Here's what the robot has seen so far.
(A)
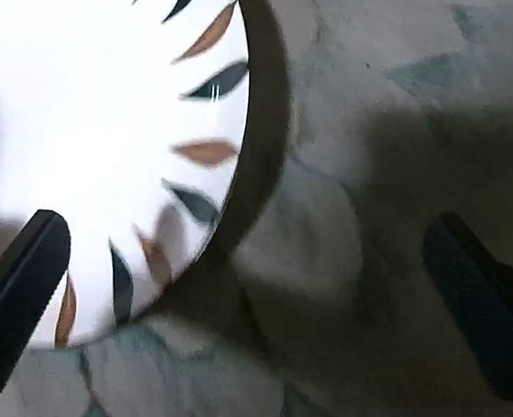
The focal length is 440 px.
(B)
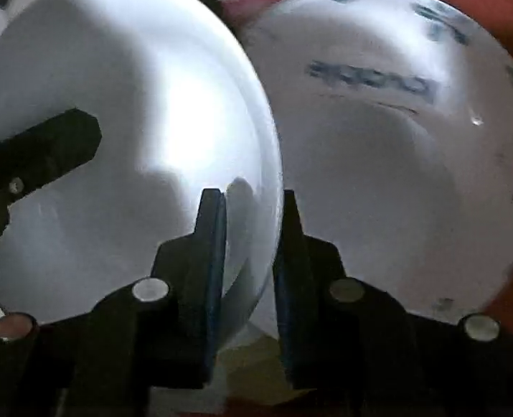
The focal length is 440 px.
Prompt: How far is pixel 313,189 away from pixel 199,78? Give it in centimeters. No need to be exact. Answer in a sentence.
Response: Measured point to point, pixel 313,189 and pixel 199,78 are 12 centimetres apart.

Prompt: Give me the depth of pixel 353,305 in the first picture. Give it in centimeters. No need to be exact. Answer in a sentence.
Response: The picture puts pixel 353,305 in the first picture at a depth of 16 centimetres.

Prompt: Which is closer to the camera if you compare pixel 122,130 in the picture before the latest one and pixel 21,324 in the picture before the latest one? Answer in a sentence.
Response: When pixel 122,130 in the picture before the latest one and pixel 21,324 in the picture before the latest one are compared by distance to the camera, the closer is pixel 21,324 in the picture before the latest one.

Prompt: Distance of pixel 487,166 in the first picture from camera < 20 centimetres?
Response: Yep

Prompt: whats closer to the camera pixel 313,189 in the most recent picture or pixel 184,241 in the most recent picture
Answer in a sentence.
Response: Of pixel 313,189 in the most recent picture and pixel 184,241 in the most recent picture, the lower depth value goes to pixel 184,241 in the most recent picture.

